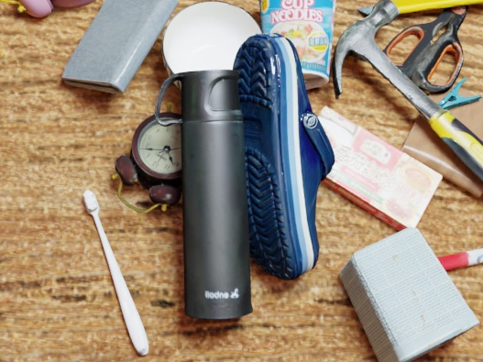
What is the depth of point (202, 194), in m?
0.818
